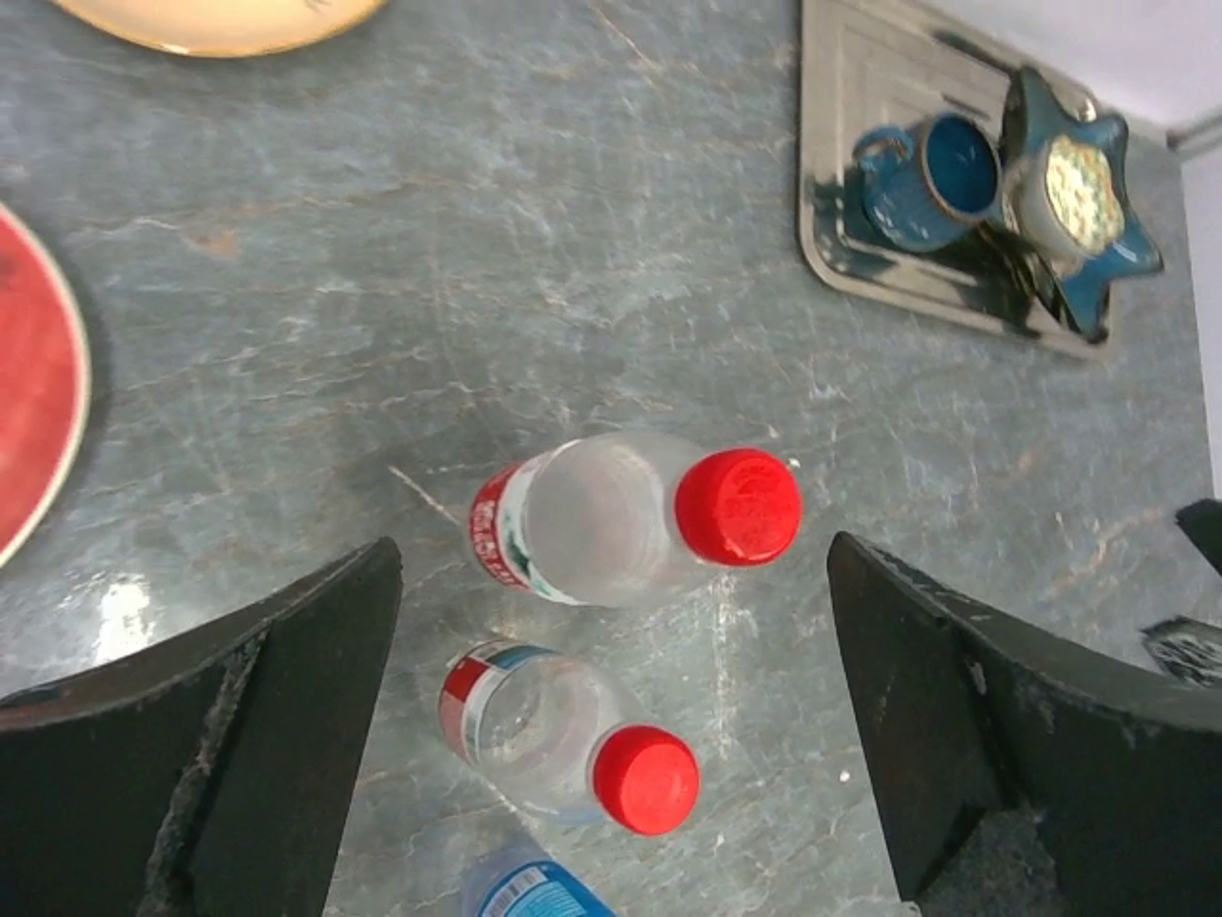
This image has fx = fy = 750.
(1) From this photo, how wide is the blue cup in cm?
Solution: 9.6 cm.
(2) Width of the red cap at (739,497) please. [cm]
Solution: 3.4 cm.
(3) Depth estimate for the red cap at (739,497), please. [cm]
Solution: 19.6 cm.
(4) How far away from the viewer does the bottle at (541,721) sit in cm?
Solution: 27.3 cm.
